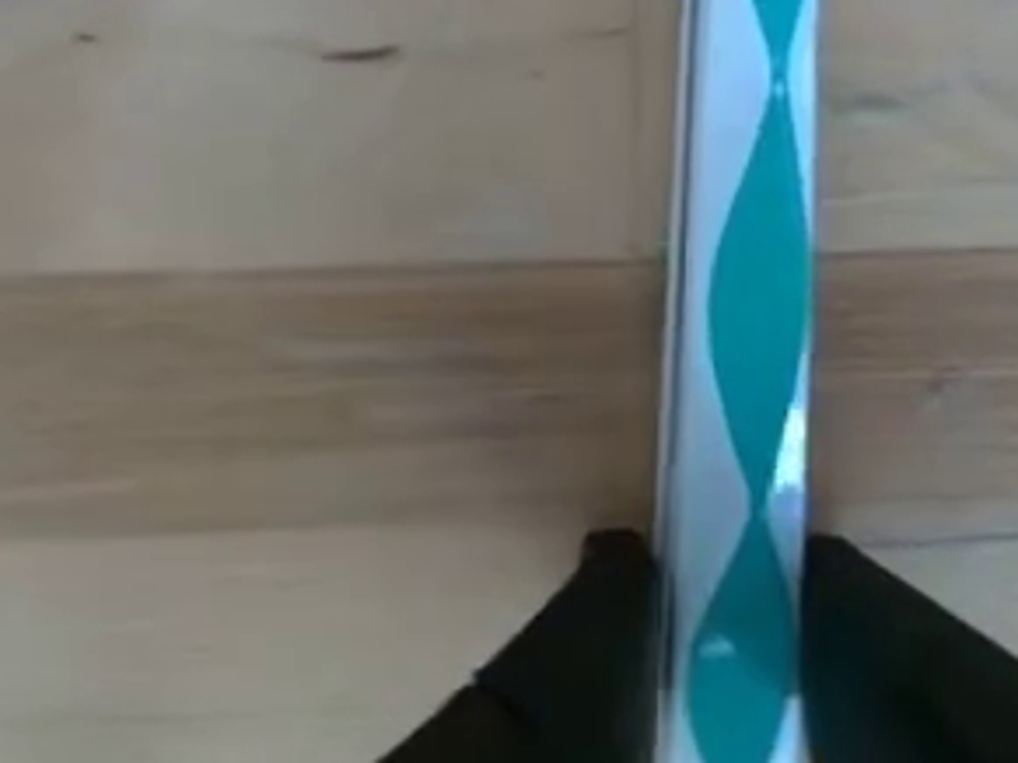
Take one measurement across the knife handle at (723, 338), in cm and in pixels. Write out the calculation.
Actual size ~ 1.1 cm
Edges: (666, 337), (809, 341)
Size in the image = sqrt((809 - 666)**2 + (341 - 337)**2) = 143 px
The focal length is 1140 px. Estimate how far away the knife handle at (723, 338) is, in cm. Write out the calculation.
Distance from the camera = focal length * actual size / size in the image = 1140 * 1.1 / 143 = 8.8 cm
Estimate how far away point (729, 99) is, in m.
0.079
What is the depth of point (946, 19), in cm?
8.1
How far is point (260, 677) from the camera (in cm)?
10.3
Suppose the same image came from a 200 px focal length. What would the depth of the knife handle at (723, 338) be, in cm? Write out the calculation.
Distance from the camera = focal length * actual size / size in the image = 200 * 1.1 / 143 = 1.5 cm
